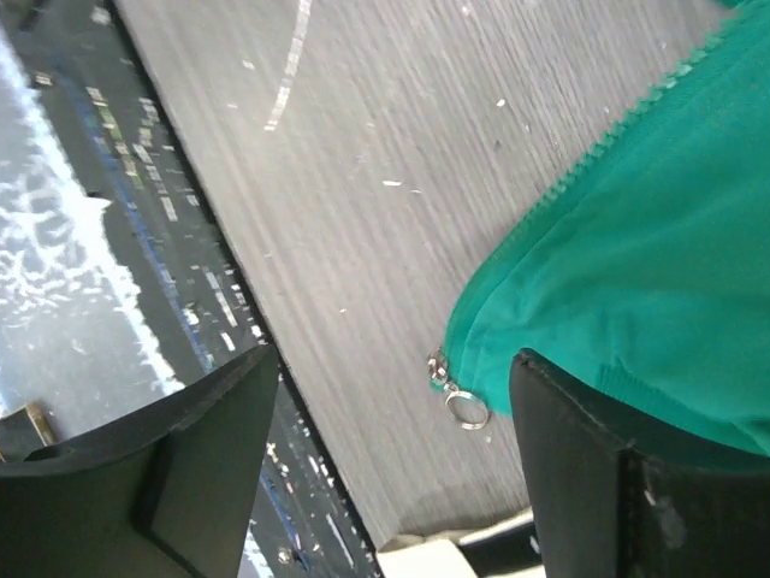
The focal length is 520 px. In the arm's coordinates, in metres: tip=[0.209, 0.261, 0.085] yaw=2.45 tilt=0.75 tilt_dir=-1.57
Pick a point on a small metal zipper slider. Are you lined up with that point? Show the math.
Small metal zipper slider: at (457, 397)
Going straight down, the gripper lands at: (467, 303)
Gap right in the image: about -0.013 m
Gap up in the image: about -0.056 m
Image right, in the arm's axes = (cos(yaw), sin(yaw)) = (cos(2.45), sin(2.45)) = (-0.770, 0.638)
Image up, in the arm's axes = (-sin(yaw), cos(yaw)) = (-0.638, -0.770)
Move = gap right * image right + gap up * image up = -0.013 * (-0.770, 0.638) + (-0.056) * (-0.638, -0.770) = (0.046, 0.035) m
New position = tip + move = (0.209, 0.261) + (0.046, 0.035) = (0.255, 0.296) m
Distance to move = sqrt(0.046^2 + 0.035^2) = 0.058 m
Lined up (within 0.02 m)? 0.058 >= 0.02, so no
